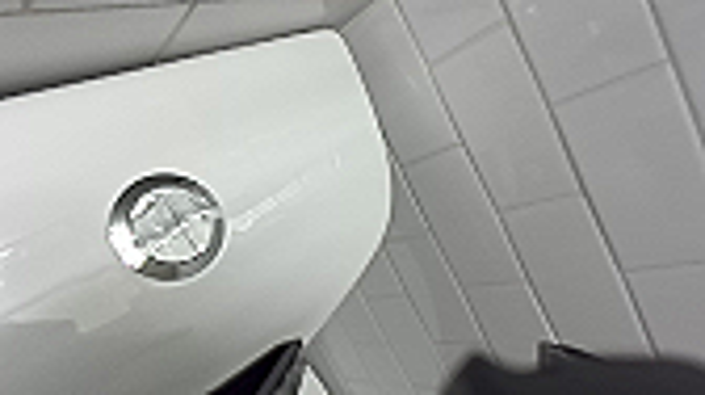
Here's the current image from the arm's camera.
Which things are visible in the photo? The photo shows a white tank cover with a round chrome button, grey wall tiles and black gripper parts at the lower edge.
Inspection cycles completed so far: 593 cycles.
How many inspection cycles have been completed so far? A total of 593 inspection cycles have been completed so far.
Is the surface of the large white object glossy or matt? The surface of the large white object is glossy.
Checking: how far is the round chrome flush button at (x=165, y=224) from my camera right now in centimetres? Number only. 20.9
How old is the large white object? The photo cannot show its age.
